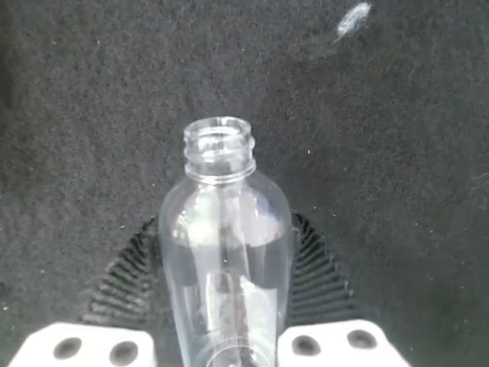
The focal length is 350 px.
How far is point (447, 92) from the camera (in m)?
0.144
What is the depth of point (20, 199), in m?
0.153
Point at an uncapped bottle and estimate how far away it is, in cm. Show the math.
Location: (225, 261)
Endpoints: (160, 241), (293, 241)
Span in the image = 293 - 160 = 133 px
Real span: about 4.3 cm
Distance = focal length * real span / span in the image = 350 * 4.3 / 133 = 11.3 cm
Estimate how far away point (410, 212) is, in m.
0.152
